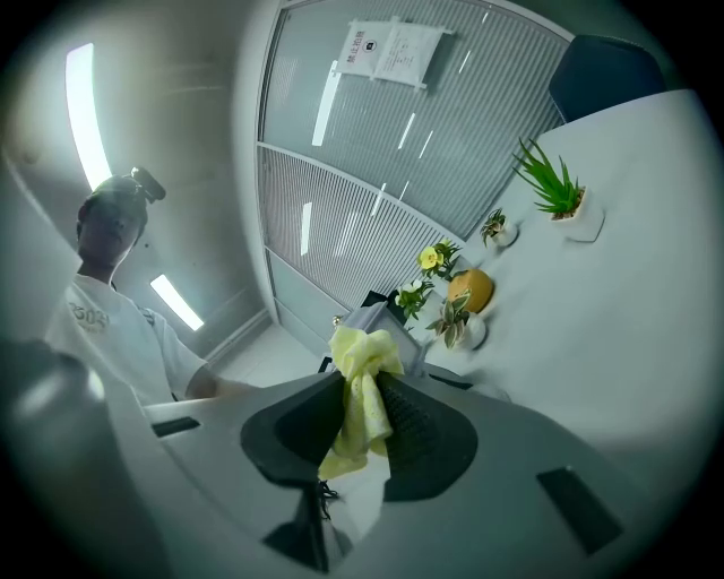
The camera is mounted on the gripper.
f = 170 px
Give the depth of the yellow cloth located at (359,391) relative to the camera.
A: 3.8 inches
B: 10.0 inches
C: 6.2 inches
A

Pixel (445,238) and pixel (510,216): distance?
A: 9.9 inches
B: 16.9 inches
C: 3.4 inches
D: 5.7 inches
B

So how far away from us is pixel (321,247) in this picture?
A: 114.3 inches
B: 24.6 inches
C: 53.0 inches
C

